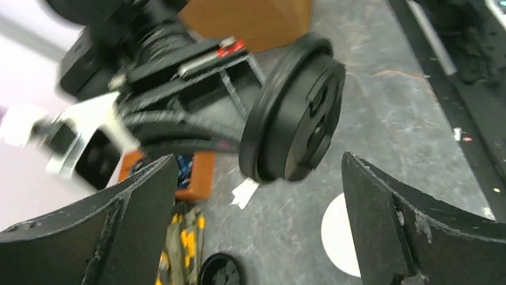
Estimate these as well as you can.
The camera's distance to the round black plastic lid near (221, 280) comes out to 52.8 cm.
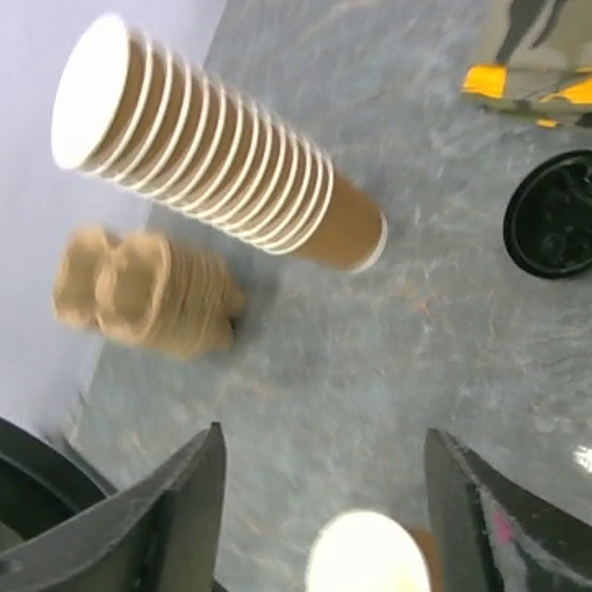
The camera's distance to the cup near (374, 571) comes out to 37.6 cm.
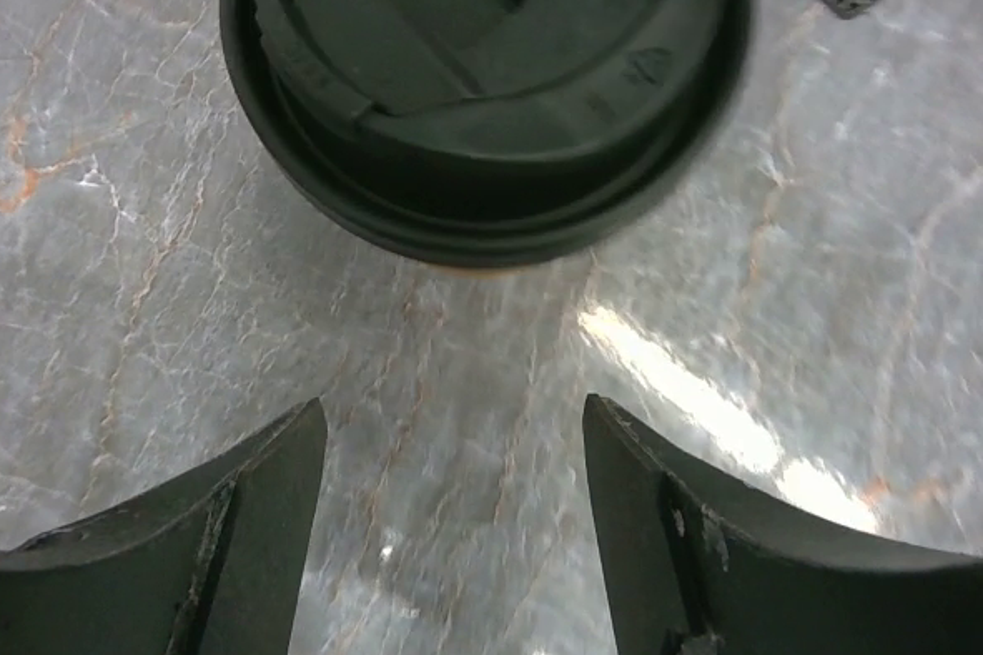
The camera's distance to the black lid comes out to 9.3 cm.
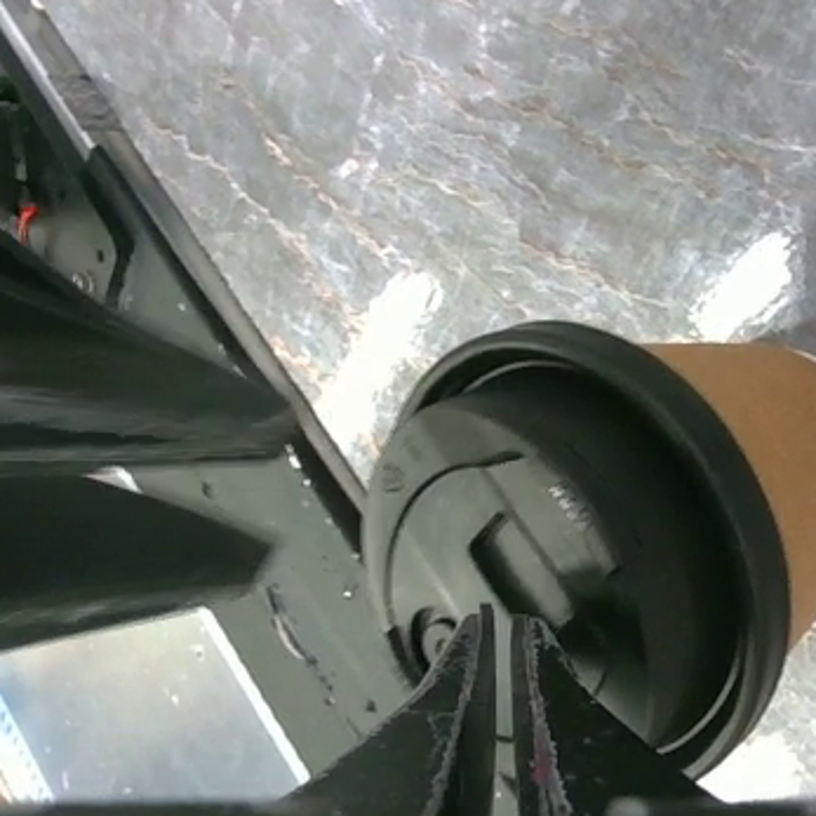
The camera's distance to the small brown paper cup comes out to 17.0 cm.
